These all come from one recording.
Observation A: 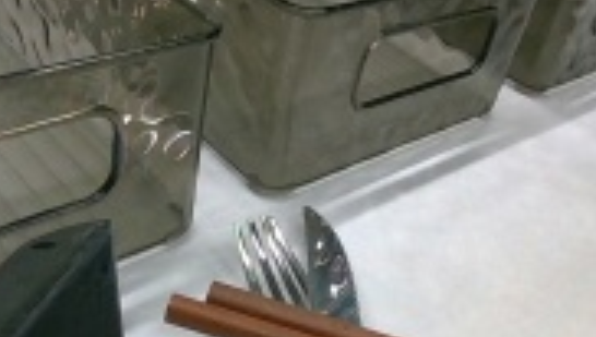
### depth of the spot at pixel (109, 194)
About 20.6 cm from the camera.

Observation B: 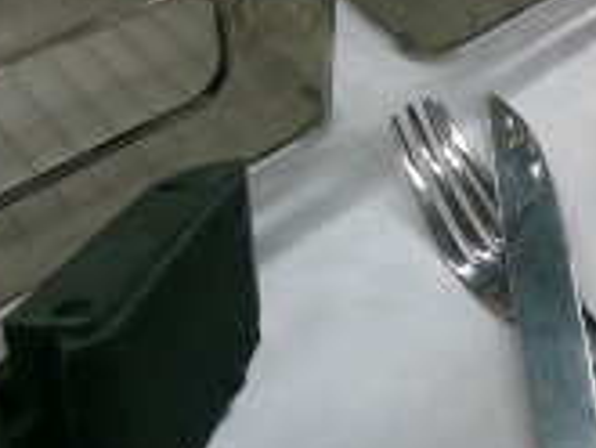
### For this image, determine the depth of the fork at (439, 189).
Approximately 19.1 cm.

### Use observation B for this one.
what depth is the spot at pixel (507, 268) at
I'd say 17.7 cm.

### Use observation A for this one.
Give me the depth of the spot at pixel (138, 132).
About 20.2 cm.

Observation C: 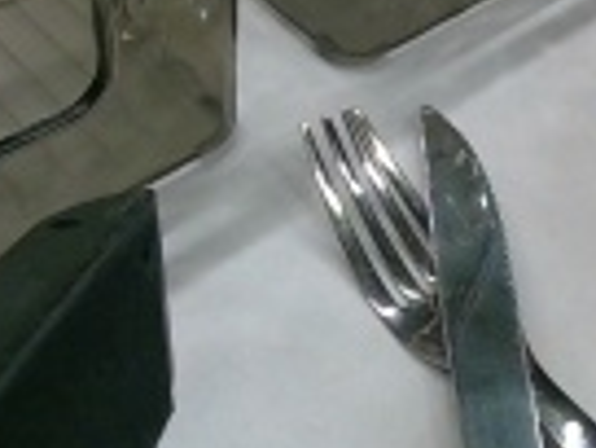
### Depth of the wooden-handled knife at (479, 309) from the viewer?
About 18.3 cm from the camera.

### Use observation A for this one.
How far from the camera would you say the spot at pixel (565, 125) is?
The depth is 36.0 cm.

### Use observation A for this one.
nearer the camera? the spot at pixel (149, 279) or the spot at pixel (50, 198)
It looks like the spot at pixel (50, 198) is nearer.

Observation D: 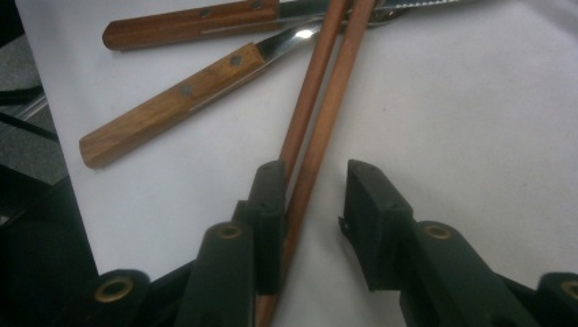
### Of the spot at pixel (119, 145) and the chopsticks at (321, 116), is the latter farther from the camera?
no

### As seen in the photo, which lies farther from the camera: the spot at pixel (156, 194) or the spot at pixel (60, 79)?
The spot at pixel (60, 79).

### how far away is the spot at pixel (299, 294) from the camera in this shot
Estimated at 11.0 cm.

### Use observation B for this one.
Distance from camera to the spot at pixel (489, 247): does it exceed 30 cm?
no

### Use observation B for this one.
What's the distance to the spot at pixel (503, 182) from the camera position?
Around 19.1 cm.

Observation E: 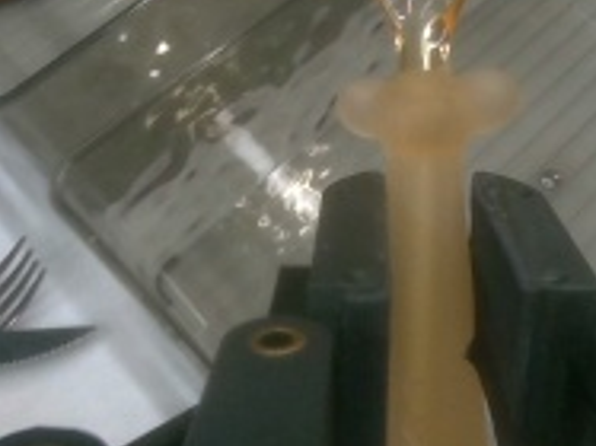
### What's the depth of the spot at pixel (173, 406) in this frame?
That's 23.2 cm.

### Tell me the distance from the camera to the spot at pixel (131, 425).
Looks like 23.1 cm.

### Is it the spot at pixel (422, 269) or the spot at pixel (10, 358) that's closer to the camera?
Pretty sure it's the spot at pixel (422, 269).

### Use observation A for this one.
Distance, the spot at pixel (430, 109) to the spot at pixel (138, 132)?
Approximately 15.0 cm.

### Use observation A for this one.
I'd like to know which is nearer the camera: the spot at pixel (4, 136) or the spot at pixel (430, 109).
the spot at pixel (4, 136)

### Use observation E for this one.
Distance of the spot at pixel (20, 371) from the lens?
24.4 cm or so.

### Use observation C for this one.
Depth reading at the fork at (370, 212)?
20.0 cm.

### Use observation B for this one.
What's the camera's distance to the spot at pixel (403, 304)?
It's about 17.9 cm away.

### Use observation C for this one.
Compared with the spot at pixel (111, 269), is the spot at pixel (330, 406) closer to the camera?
no

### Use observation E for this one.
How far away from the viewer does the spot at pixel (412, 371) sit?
Its depth is about 8.1 cm.

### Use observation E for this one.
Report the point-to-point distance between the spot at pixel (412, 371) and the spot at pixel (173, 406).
Best guess: 16.5 cm.

